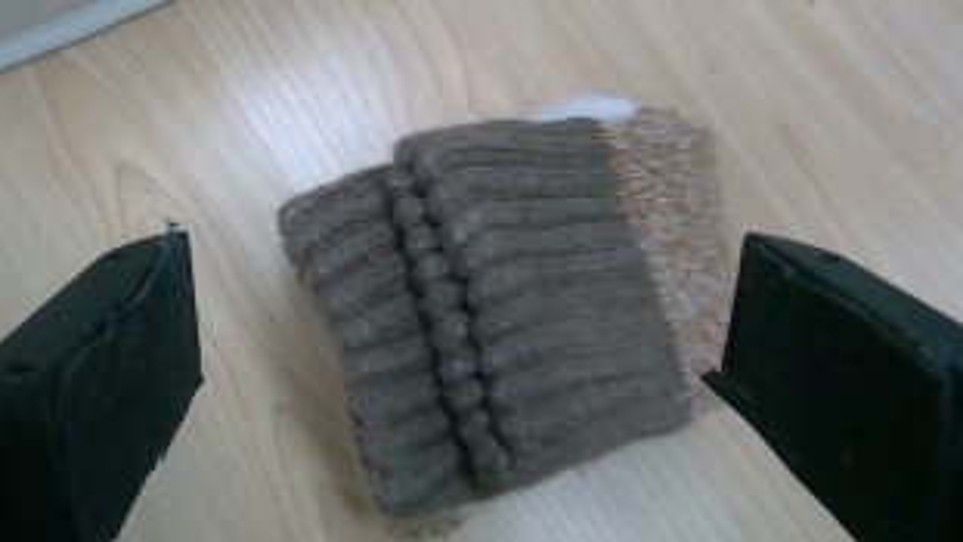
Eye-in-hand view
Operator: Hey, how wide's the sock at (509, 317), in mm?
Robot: That'd be about 80mm.
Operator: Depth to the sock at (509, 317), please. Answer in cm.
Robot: 15cm.
